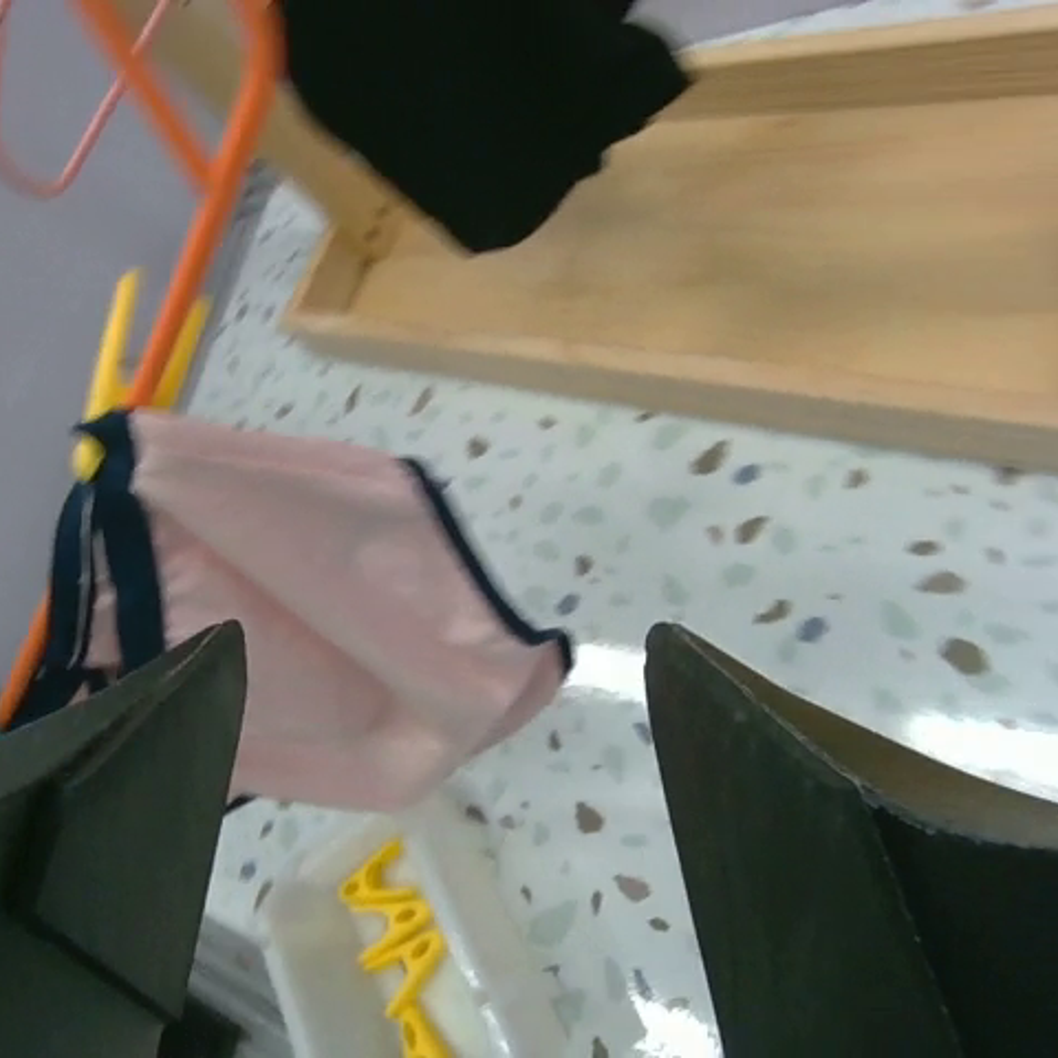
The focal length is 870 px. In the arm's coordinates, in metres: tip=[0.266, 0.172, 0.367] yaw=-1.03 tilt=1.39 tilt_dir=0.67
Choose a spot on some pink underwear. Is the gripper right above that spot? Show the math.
Pink underwear: pixel (325, 596)
Where the gripper would land: (860, 859)
Gap right in the image ~ -0.101 m
Gap up in the image ~ 0.061 m
Image right, in the arm's axes = (cos(yaw), sin(yaw)) = (cos(-1.03), sin(-1.03)) = (0.515, -0.857)
Image up, in the arm's axes = (-sin(yaw), cos(yaw)) = (0.857, 0.515)
Move = gap right * image right + gap up * image up = -0.101 * (0.515, -0.857) + 0.061 * (0.857, 0.515) = (0.000, 0.118) m
New position = tip + move = (0.266, 0.172) + (0.000, 0.118) = (0.266, 0.290) m
Length of the move = sqrt(0.000**2 + 0.118**2) = 0.118 m
Lined up (within 0.02 m)? 0.118 >= 0.02, so no
